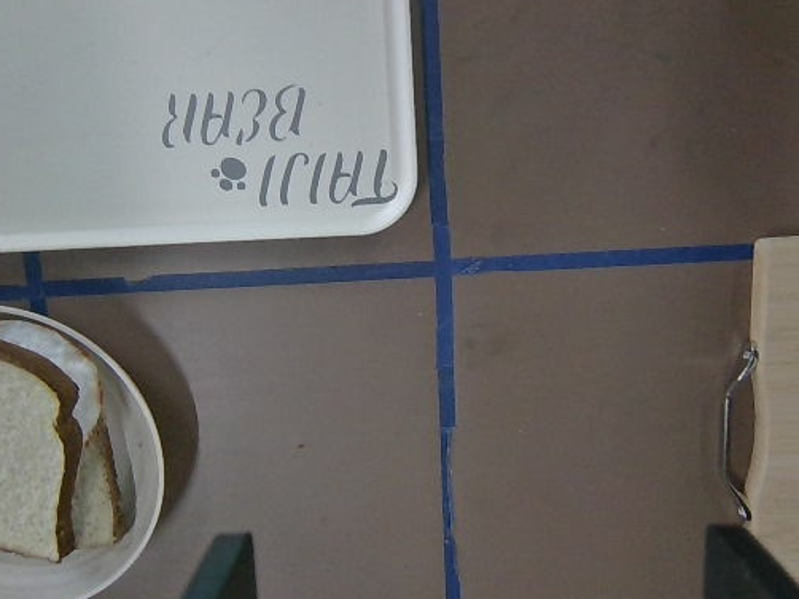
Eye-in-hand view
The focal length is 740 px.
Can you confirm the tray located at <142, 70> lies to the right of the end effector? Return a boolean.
False
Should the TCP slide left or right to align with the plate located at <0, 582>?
Left, as far as I can tell.
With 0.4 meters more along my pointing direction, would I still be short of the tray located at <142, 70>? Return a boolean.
False
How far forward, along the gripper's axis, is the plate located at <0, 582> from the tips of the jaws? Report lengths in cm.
Around 29.4 centimeters forward.
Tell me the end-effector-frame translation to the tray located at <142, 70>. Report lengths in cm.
Move 16.9 centimeters left, 15.1 centimeters up and 26.8 centimeters forward.
